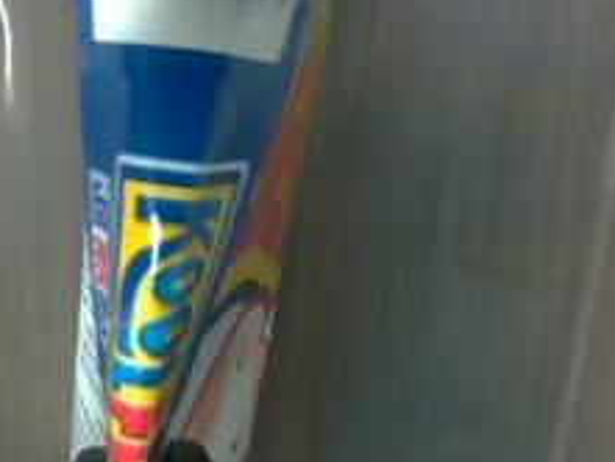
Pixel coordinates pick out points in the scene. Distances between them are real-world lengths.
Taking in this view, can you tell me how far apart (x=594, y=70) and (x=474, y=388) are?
7.6cm

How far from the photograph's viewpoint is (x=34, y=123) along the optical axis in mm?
158

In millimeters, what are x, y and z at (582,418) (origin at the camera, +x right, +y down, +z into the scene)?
(65, 45, 238)

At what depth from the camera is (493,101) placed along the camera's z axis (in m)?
0.201

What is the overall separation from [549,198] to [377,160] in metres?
0.046

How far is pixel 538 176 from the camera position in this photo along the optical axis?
21.2 cm

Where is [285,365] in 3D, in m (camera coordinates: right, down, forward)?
(-0.006, 0.028, 0.195)

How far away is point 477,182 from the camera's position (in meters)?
0.205

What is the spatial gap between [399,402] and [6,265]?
9.5 cm

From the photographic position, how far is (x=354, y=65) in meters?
0.184

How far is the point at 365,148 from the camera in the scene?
19.0 cm

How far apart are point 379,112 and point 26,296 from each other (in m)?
0.080

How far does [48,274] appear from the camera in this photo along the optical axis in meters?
0.166

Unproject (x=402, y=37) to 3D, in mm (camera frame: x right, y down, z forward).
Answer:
(18, -39, 187)

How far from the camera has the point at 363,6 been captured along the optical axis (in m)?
0.182

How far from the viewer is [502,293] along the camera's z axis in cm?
21.6

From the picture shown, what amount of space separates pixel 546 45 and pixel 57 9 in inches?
4.19
